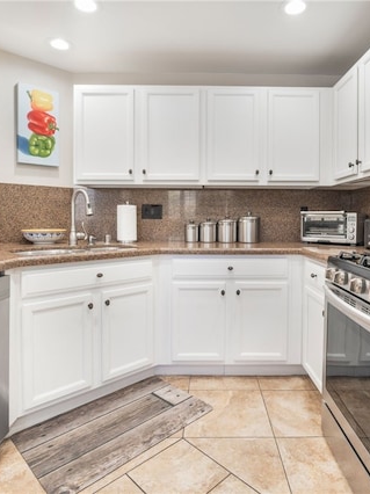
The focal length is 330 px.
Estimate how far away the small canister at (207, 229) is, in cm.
271.7
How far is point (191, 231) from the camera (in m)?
2.730
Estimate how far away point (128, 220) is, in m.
2.637
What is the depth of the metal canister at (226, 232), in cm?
271.3
